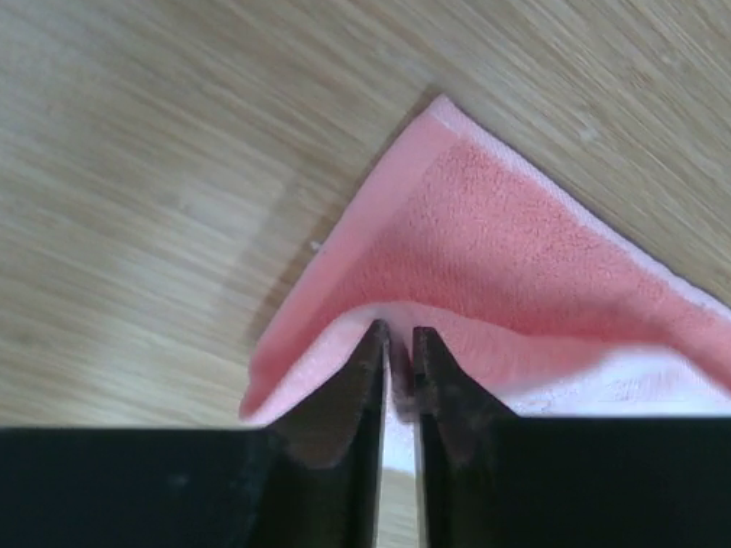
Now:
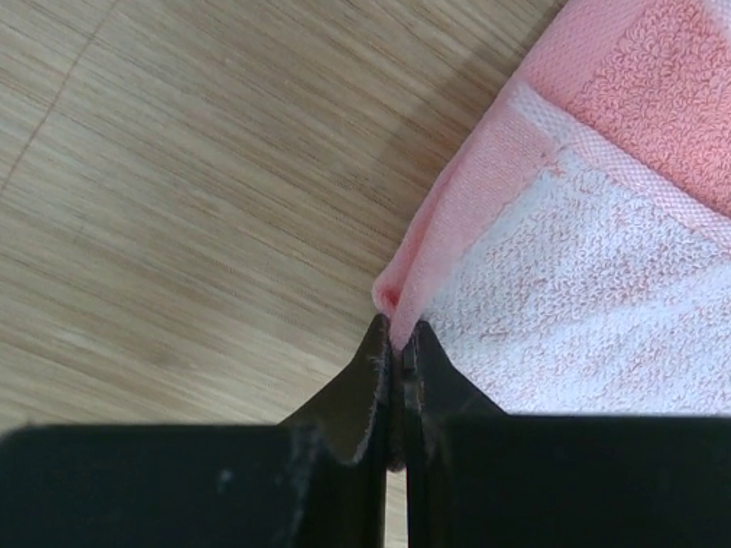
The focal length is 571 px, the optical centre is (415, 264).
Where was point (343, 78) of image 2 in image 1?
[154, 125]
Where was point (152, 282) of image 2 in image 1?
[10, 279]
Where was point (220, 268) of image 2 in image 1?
[68, 268]
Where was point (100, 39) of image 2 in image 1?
out of view
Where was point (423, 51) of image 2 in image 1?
[217, 104]
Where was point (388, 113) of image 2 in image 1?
[194, 150]
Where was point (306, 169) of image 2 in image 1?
[131, 193]
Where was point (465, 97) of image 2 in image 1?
[256, 139]
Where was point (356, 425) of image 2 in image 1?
on the gripper
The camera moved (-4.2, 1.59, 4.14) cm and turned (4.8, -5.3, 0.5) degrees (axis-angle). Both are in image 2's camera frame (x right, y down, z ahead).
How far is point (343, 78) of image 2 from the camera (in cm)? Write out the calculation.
Match in image 1: (154, 125)
Lens distortion: small
Corrected for the turn = (154, 125) rotated by (-4.8, 5.3, -0.5) degrees = (218, 181)
Disparity in x = 218 - 343 = -125 px
Pixels from centre = 218 - 415 = -197 px
Depth = (focal length * move right - pixels from centre * move ahead) / disparity = (571 * (-4.2) - (-197) * 4.14) / (-125) = (-2398.2 - (-815.58)) / (-125) = -1582.62 / (-125) = 12.7 cm
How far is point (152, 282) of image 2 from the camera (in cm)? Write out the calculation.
Match in image 1: (10, 279)
Lens distortion: small
Corrected for the turn = (10, 279) rotated by (-4.8, 5.3, -0.5) degrees = (83, 328)
Disparity in x = 83 - 152 = -69 px
Pixels from centre = 83 - 415 = -332 px
Depth = (focal length * move right - pixels from centre * move ahead) / disparity = (571 * (-4.2) - (-332) * 4.14) / (-69) = (-2398.2 - (-1374.48)) / (-69) = -1023.72 / (-69) = 14.8 cm
